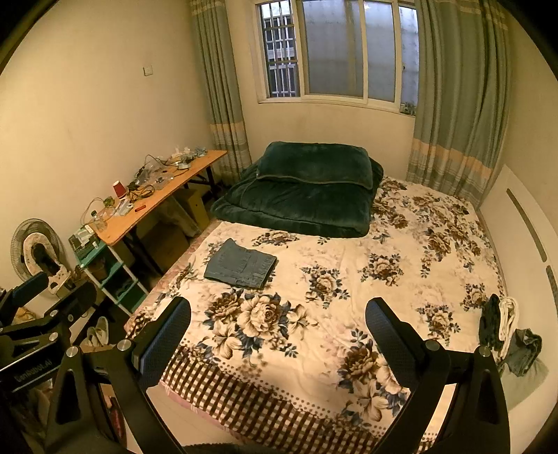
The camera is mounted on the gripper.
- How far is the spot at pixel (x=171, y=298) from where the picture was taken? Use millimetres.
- Around 955mm.
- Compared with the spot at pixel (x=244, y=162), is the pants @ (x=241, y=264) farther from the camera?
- No
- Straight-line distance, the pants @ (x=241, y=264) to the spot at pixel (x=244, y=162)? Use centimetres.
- Looks like 160.7cm.
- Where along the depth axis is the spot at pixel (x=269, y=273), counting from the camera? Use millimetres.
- Somewhere near 997mm.
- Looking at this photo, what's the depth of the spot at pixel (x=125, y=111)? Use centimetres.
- The depth is 119.7cm.
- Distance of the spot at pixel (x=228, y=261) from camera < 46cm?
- No
